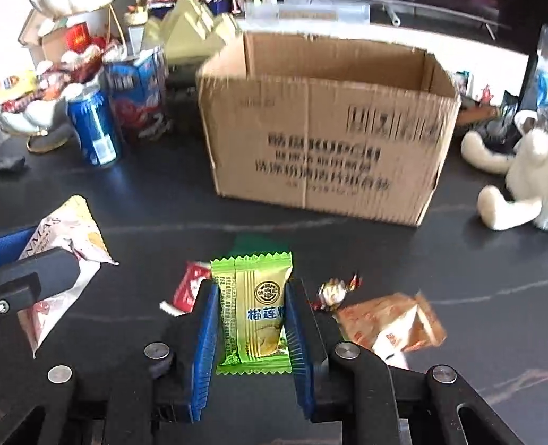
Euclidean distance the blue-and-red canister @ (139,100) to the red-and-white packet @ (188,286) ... 299 mm
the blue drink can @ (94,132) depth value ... 385 mm
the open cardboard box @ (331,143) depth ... 284 mm
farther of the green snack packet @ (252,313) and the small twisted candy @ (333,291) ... the small twisted candy
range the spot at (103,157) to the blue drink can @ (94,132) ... 42 mm
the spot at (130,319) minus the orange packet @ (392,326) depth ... 47 mm
